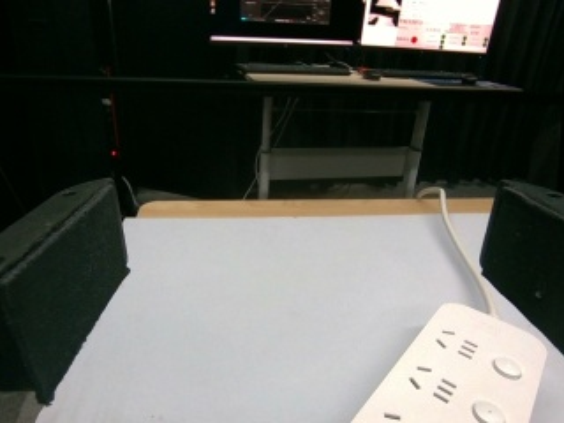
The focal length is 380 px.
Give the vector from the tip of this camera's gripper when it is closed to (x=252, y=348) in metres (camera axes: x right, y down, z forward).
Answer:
(-0.029, 0.095, 0.161)

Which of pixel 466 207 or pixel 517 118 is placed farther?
pixel 517 118

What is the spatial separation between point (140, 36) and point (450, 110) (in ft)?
6.305

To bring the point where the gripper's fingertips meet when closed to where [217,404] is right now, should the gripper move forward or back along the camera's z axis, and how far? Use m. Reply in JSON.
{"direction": "forward", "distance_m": 0.116}

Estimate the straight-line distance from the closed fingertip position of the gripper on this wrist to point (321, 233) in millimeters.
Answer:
334

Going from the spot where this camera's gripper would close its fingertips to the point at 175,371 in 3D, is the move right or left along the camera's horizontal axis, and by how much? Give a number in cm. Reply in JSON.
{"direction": "left", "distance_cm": 7.8}

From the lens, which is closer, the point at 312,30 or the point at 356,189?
the point at 312,30

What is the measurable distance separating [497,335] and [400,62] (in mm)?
2160

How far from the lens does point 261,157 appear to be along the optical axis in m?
1.838

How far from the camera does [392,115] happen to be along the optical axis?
2.354m

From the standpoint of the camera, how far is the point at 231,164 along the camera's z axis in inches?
83.99

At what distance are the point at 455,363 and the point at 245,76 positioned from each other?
133.1cm

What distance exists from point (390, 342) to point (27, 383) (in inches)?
10.49

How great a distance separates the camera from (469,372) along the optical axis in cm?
22.3

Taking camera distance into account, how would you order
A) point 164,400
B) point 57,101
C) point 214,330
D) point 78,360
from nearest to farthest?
1. point 164,400
2. point 78,360
3. point 214,330
4. point 57,101

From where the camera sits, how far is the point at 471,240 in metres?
0.448

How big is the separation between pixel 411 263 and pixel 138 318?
265 mm

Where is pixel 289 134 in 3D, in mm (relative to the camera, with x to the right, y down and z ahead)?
(47, -468, 2342)

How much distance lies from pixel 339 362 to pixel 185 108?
1.930m

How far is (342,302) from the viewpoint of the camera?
328 mm

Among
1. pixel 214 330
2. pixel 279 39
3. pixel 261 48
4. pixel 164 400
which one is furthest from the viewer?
pixel 261 48

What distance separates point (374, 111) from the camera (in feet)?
7.813

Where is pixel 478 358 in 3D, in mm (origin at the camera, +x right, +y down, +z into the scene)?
(120, 90, 234)

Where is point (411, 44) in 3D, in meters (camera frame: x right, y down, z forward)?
(0.588, -0.757, 1.741)

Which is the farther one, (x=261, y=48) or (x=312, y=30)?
(x=261, y=48)

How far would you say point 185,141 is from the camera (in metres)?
2.069

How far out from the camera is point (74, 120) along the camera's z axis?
1.317m
